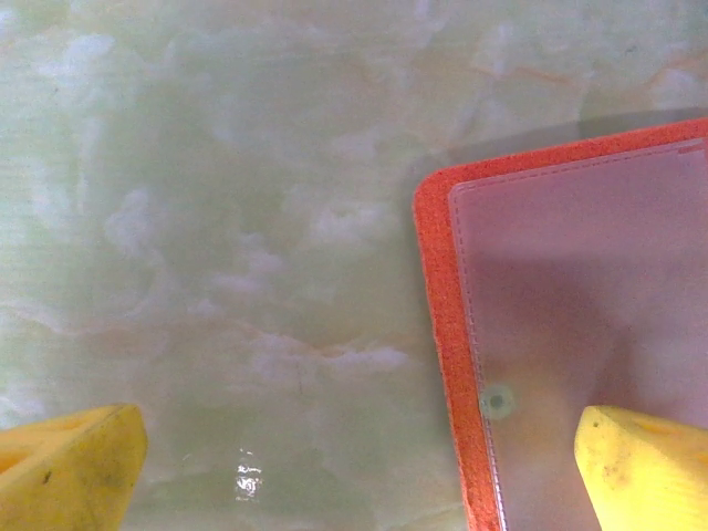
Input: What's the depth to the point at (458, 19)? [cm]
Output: around 9.8 centimeters
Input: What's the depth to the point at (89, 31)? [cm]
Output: around 10.2 centimeters
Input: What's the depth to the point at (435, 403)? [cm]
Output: around 9.8 centimeters
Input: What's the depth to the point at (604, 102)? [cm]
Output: around 9.7 centimeters
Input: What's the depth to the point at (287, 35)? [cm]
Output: around 10.0 centimeters
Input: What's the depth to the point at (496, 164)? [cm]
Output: around 9.7 centimeters
